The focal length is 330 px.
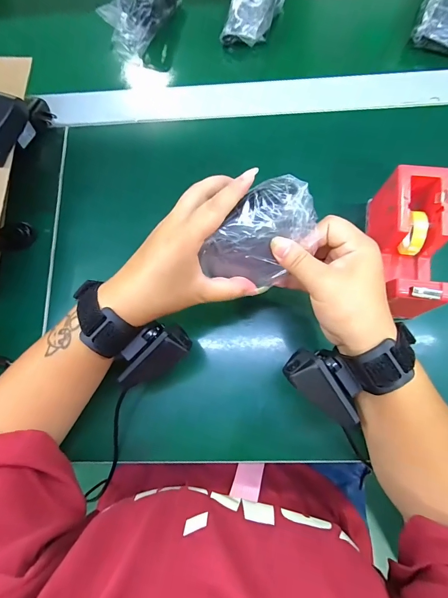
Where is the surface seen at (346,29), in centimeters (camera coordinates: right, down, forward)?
(18.0, -39.3, 48.6)

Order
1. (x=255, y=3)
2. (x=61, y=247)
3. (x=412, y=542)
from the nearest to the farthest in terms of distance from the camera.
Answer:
1. (x=412, y=542)
2. (x=61, y=247)
3. (x=255, y=3)

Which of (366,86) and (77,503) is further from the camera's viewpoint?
(366,86)

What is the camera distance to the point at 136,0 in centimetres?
41.8

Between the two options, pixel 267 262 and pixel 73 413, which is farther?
pixel 73 413

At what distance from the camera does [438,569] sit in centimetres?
21.9

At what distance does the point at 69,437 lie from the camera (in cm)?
32.5

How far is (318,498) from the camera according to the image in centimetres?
41.2

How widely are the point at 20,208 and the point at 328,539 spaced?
0.463 meters

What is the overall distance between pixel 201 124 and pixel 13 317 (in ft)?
1.052

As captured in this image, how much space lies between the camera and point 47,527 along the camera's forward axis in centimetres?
22.5

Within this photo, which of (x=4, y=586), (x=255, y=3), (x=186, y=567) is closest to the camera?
(x=4, y=586)

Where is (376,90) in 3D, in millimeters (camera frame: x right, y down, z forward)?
(186, -255, 406)

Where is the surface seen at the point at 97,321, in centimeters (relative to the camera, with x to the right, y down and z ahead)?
(-9.6, 1.7, 25.2)

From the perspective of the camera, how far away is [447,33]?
41.0 cm

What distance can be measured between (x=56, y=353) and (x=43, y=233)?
0.636 feet

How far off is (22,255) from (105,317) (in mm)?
211

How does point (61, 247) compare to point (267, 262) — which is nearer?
point (267, 262)

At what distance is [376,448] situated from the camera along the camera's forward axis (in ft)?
0.923

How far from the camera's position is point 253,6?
0.433 m

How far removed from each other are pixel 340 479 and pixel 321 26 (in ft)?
2.116

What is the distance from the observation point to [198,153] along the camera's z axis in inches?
16.74

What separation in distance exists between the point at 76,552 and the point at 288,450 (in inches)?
8.23
